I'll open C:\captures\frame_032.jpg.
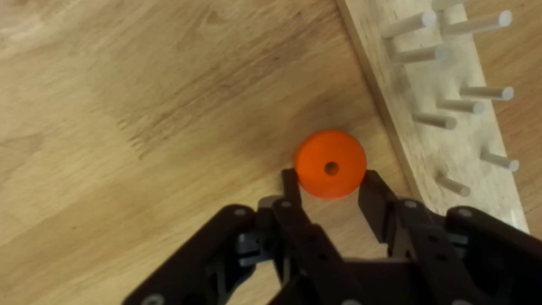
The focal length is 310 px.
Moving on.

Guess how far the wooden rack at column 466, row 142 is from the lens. 0.171 metres
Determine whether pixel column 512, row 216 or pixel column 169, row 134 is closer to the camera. pixel column 169, row 134
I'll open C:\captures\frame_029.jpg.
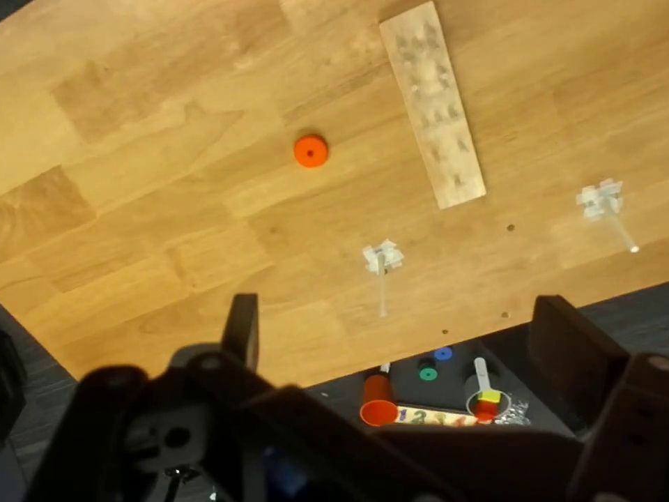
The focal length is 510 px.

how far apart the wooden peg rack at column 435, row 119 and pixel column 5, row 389 2.101 metres
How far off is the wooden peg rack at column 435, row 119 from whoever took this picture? 0.544 metres
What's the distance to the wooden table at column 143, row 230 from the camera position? 0.635 metres
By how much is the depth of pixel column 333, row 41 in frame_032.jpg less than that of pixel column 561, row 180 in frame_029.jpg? 0.431 metres
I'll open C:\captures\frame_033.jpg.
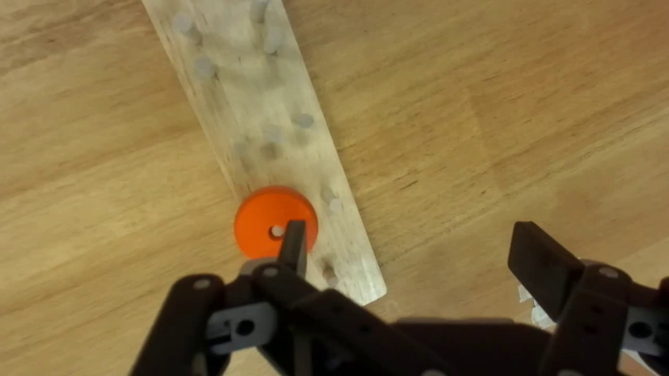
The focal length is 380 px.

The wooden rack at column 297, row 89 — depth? 0.177 metres
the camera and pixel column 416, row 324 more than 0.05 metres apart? yes
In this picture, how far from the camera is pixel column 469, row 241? 0.232 metres
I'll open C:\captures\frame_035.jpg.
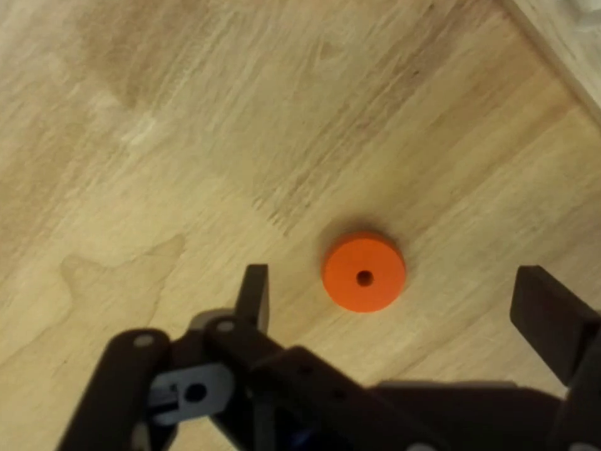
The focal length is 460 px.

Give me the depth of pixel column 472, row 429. 0.084 metres
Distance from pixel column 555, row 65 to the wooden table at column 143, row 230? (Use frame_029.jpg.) 0.499 metres
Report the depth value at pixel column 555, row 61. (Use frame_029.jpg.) 0.523 metres
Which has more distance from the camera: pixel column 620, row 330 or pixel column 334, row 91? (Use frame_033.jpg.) pixel column 334, row 91
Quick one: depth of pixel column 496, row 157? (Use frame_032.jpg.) 0.166 metres
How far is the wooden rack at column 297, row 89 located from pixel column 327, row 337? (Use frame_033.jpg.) 0.123 metres
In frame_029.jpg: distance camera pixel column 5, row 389 1.941 metres
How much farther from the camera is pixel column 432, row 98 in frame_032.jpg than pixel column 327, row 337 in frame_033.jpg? 0.078 metres
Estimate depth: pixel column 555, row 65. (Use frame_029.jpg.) 0.525 metres
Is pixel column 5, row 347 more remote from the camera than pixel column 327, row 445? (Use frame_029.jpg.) yes
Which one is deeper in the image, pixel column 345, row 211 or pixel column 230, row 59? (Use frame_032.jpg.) pixel column 345, row 211
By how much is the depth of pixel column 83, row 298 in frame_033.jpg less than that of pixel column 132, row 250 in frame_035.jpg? 0.030 metres
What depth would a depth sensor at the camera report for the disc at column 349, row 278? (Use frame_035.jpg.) 0.200 metres
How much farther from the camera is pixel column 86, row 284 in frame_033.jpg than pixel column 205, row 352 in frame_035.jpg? 0.073 metres
